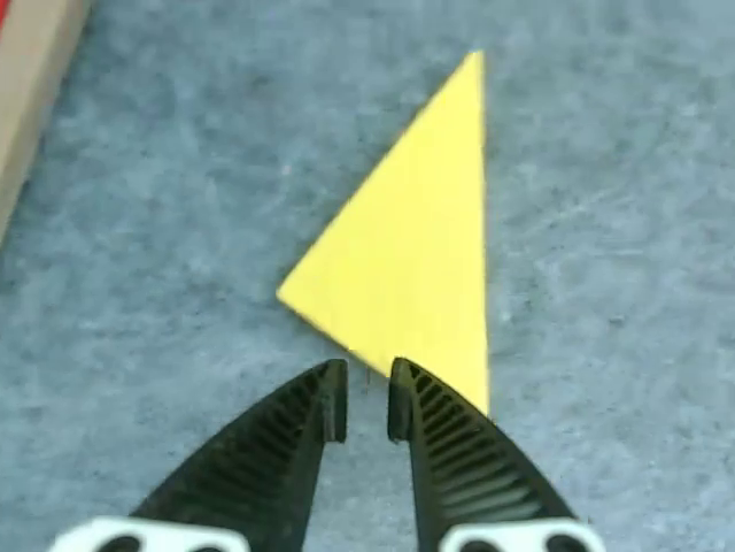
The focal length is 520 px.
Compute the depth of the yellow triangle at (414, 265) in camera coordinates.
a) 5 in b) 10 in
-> a
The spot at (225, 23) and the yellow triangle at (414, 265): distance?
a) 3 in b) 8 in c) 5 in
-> a
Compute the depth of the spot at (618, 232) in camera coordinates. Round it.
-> 5 in
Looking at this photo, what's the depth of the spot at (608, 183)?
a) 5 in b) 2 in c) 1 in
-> a
